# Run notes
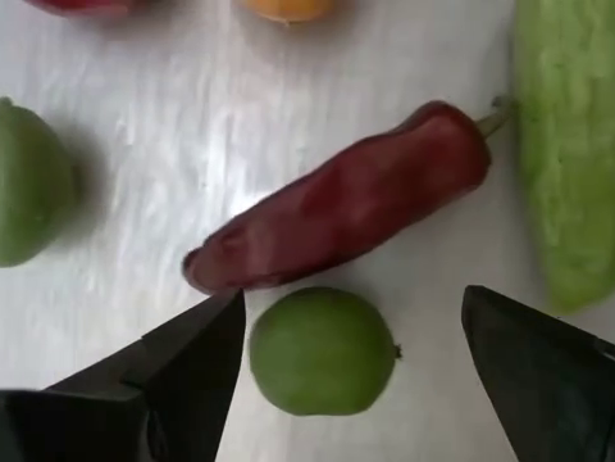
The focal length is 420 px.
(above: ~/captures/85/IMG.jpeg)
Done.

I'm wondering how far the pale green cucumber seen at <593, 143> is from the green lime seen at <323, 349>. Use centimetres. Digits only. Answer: 10.7
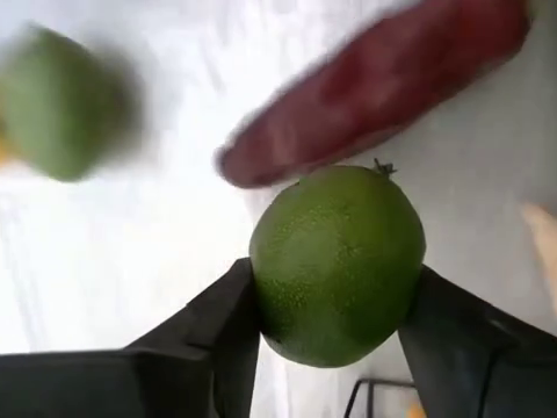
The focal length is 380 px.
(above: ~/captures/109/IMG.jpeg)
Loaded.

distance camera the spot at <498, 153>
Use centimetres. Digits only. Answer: 15.0
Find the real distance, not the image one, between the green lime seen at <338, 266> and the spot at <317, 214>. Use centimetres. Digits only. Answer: 1.3
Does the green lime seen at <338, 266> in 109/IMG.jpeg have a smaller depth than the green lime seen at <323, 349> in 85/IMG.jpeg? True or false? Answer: true
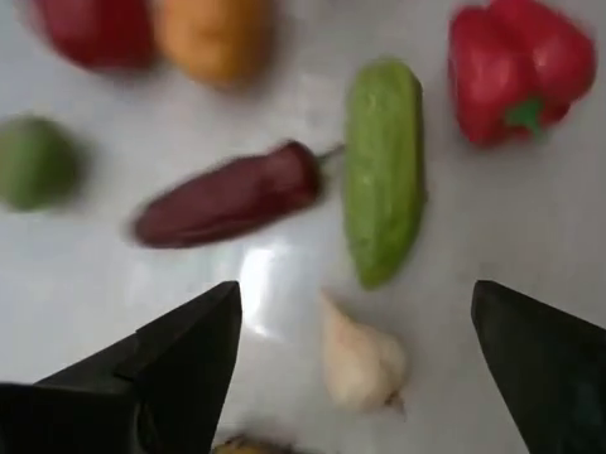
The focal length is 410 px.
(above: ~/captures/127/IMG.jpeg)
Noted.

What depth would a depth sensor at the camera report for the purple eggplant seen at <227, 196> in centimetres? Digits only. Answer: 22.5
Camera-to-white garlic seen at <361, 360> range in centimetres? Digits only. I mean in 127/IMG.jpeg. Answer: 20.6
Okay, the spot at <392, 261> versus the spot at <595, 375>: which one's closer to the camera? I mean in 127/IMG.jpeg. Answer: spot at <595, 375>
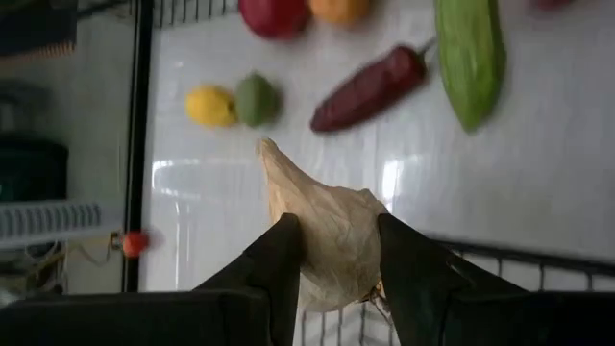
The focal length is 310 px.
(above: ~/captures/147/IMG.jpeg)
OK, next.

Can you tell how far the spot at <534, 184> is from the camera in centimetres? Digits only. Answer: 24.4
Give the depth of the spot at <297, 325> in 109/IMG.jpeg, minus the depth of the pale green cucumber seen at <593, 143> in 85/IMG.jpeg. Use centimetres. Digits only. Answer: -3.7
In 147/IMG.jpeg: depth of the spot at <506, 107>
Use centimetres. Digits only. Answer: 25.2
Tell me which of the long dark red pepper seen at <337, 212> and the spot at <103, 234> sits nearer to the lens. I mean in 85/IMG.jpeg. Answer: long dark red pepper seen at <337, 212>
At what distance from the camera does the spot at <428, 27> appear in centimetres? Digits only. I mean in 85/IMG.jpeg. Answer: 16.3
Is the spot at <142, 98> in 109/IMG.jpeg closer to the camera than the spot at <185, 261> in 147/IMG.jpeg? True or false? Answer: true
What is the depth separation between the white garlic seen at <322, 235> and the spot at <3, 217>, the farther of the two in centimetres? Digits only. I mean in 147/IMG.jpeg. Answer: 106.9
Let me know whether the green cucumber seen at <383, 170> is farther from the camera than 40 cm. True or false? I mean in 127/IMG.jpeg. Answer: false
